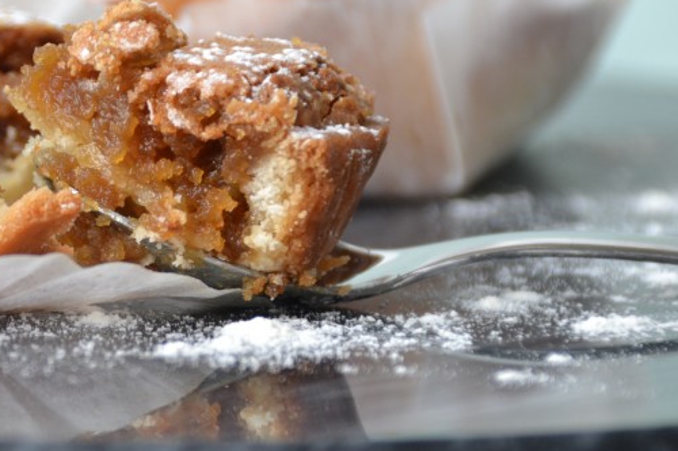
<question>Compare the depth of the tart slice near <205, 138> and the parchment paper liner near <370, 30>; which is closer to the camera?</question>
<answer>tart slice</answer>
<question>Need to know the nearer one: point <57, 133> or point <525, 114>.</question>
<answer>point <57, 133></answer>
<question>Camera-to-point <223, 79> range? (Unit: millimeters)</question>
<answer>236</answer>
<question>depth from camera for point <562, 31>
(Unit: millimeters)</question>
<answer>335</answer>
